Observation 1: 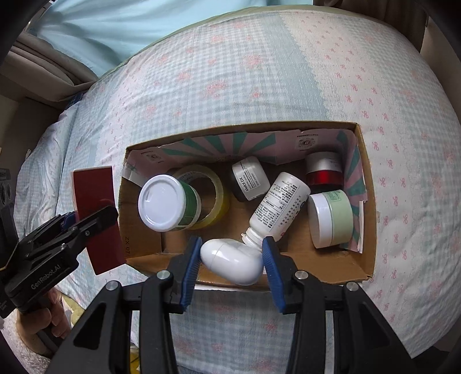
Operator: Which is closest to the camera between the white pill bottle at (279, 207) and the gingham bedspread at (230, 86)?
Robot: Should be the white pill bottle.
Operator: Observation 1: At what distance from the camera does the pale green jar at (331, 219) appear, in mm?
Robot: That's 166 mm.
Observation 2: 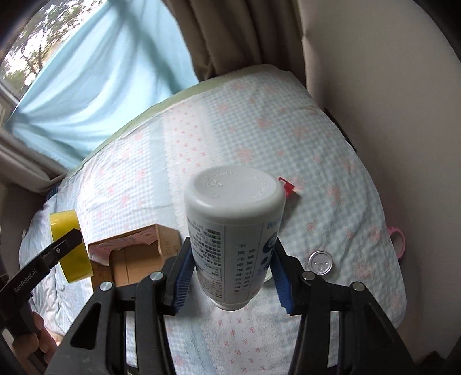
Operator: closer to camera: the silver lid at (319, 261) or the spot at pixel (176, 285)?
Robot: The closer one is the spot at pixel (176, 285).
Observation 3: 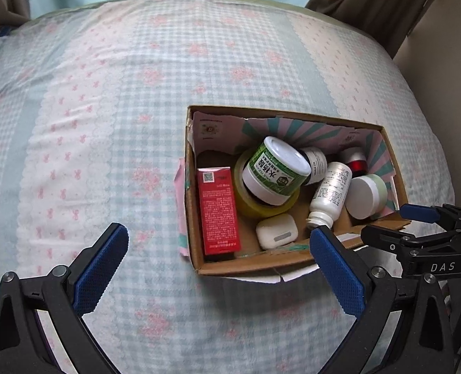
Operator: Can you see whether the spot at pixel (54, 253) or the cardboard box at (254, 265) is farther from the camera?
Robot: Probably the spot at pixel (54, 253).
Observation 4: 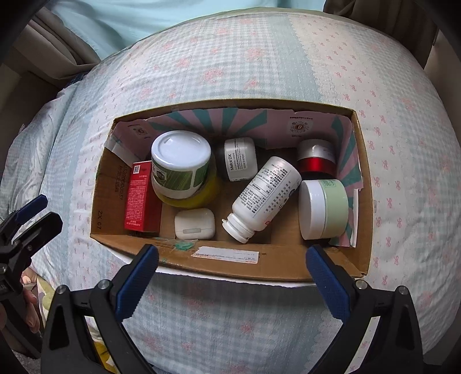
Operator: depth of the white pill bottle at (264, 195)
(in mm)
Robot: Depth: 189 mm.
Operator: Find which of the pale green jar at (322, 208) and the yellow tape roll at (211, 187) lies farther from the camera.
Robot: The yellow tape roll is the farther one.
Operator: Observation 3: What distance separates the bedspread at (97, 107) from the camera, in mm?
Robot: That's 294 mm.
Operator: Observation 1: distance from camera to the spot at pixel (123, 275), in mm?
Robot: 322 mm.
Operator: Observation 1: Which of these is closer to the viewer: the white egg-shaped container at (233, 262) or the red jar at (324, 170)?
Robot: Going with the white egg-shaped container.
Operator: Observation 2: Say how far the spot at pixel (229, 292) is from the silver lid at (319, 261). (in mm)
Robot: I'd say 277 mm.
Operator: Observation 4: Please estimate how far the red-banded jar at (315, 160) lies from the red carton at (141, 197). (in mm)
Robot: Close to 230 mm.
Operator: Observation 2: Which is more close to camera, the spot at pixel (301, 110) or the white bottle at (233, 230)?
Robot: Should be the white bottle at (233, 230).
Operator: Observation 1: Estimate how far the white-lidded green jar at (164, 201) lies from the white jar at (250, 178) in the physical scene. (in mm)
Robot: I'd say 105 mm.
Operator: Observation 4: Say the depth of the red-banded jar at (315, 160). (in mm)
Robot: The camera is 185 mm from the red-banded jar at (315, 160).
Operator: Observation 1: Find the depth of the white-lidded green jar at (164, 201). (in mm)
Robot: I'd say 195 mm.
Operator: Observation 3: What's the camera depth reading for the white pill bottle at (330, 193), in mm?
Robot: Somewhere near 282 mm.
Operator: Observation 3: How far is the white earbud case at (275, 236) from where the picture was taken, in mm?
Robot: 274 mm or so.
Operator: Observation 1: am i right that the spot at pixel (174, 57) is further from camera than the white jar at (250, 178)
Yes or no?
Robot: Yes
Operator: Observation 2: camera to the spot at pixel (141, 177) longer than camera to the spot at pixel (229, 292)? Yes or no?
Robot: Yes
